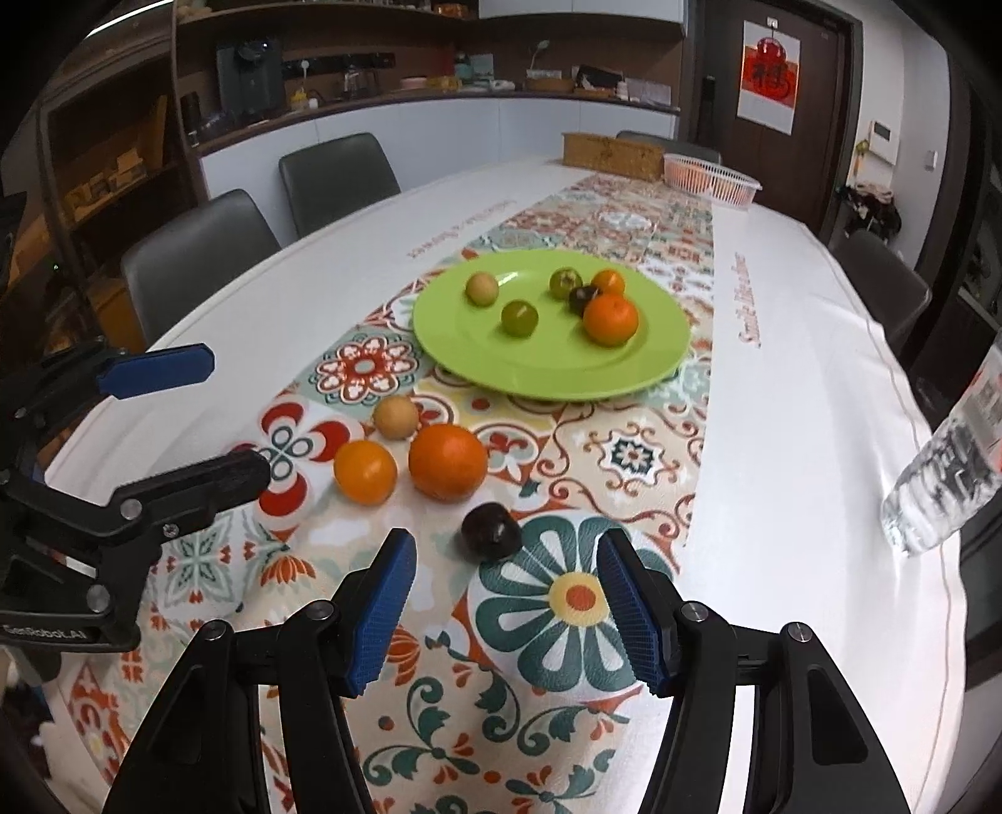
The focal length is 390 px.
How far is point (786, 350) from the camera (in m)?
0.297
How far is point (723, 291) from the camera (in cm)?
36.6
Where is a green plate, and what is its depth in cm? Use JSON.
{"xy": [551, 365], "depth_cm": 26.1}
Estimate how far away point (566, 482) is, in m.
0.205
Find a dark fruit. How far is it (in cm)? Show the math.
Pixel: (488, 530)
Endpoints: (472, 510), (510, 556)
Size in pixels = √((510 - 472)² + (556 - 510)²) = 60 px
Actual size ≈ 2.7 cm
Distance = focal length × actual size / size in pixels = 390 × 2.7 / 60 = 17.6 cm
